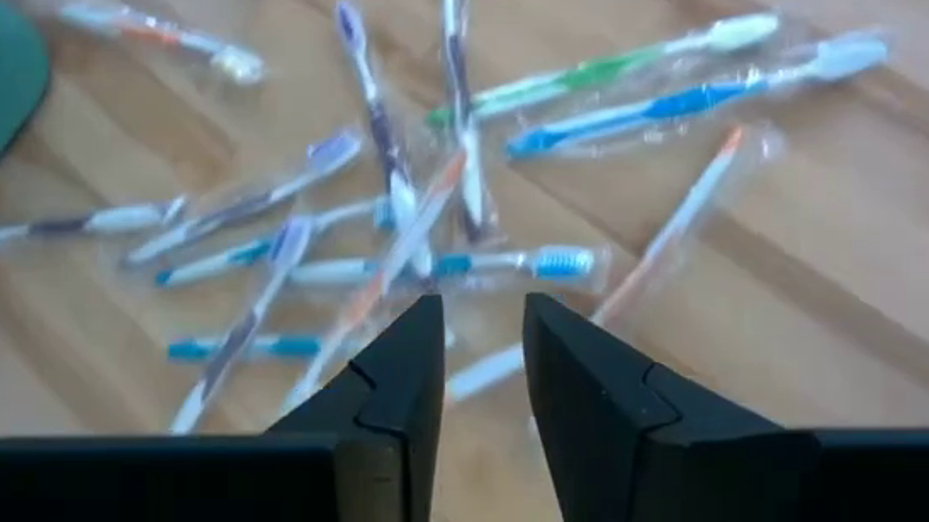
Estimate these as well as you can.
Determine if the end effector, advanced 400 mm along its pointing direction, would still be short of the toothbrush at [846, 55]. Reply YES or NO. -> NO
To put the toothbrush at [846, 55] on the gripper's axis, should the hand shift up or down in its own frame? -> up
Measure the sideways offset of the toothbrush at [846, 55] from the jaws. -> right: 181 mm
